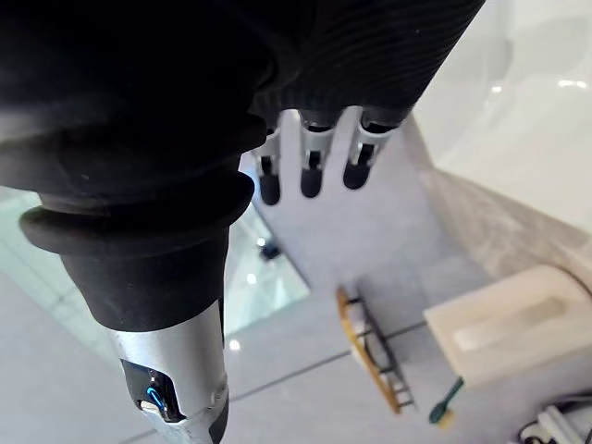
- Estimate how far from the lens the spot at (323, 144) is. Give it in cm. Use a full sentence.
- The range from the camera to the spot at (323, 144) is 13.4 centimetres.
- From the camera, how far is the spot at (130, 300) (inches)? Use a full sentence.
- Along the camera's viewing axis, the spot at (130, 300) is 2.6 inches out.
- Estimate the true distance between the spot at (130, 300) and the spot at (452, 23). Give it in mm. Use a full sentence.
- The spot at (130, 300) and the spot at (452, 23) are 95 millimetres apart.
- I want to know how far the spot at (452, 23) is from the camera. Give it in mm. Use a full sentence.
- Along the camera's viewing axis, the spot at (452, 23) is 61 millimetres out.
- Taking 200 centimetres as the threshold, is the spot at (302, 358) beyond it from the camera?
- nope
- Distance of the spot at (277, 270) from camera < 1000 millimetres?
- yep
